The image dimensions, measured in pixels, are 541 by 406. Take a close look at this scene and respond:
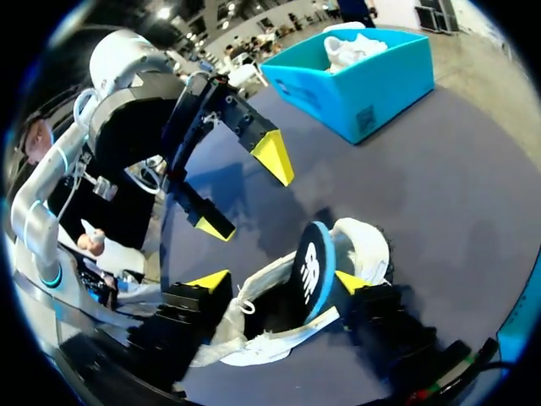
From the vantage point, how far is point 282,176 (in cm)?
12.2

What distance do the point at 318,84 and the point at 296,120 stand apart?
188 millimetres

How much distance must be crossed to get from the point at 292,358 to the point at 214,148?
0.65m

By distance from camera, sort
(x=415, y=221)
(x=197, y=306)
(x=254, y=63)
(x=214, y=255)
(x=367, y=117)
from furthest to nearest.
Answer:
(x=254, y=63) > (x=214, y=255) > (x=367, y=117) > (x=415, y=221) > (x=197, y=306)

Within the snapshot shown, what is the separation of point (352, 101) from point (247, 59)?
441.6 cm

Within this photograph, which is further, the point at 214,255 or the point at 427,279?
the point at 214,255

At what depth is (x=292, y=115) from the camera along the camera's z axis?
1.406ft

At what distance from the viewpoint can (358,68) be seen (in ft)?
0.57

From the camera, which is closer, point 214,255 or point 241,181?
point 214,255

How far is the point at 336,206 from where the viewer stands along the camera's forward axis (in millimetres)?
263

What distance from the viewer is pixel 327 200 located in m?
0.28

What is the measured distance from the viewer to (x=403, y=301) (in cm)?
15.7

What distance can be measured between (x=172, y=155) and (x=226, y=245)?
237mm

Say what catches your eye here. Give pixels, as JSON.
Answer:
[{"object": "insole", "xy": [312, 271]}]

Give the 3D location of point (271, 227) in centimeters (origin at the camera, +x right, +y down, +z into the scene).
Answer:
(-1.8, 3.4, 30.7)

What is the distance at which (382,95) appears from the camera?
0.22 meters

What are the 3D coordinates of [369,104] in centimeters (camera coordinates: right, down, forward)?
(14.2, -16.9, 22.9)

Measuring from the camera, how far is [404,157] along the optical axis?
0.23 metres
